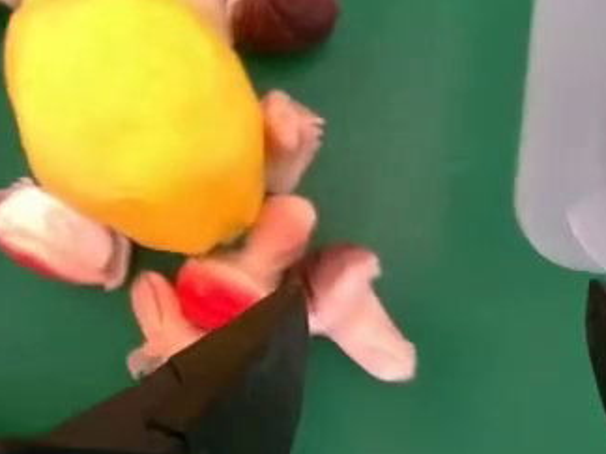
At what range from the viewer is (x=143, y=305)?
161mm

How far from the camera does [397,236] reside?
0.184 m

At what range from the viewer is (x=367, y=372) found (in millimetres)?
179

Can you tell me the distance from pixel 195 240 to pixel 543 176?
11.1cm

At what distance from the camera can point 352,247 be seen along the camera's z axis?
0.556ft

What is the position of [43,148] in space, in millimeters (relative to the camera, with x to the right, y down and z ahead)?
(-52, -16, 132)

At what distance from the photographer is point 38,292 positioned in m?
0.178

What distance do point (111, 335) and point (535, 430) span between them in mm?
128

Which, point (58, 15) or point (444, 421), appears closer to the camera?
point (58, 15)

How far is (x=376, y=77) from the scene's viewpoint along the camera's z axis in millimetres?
190

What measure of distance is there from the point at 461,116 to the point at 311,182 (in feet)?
0.173

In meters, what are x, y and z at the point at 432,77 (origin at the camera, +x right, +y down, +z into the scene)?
(0.042, -0.048, 0.191)

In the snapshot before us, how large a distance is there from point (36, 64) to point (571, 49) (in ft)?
0.520

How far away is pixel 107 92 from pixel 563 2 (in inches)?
5.93

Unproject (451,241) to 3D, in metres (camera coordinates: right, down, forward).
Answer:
(0.046, 0.005, 0.185)

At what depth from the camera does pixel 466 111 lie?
0.190 meters

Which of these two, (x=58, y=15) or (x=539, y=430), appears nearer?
(x=58, y=15)

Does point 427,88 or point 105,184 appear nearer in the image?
point 105,184

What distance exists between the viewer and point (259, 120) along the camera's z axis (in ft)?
0.495

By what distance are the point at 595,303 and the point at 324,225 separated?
0.097 meters

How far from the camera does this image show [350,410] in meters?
0.178
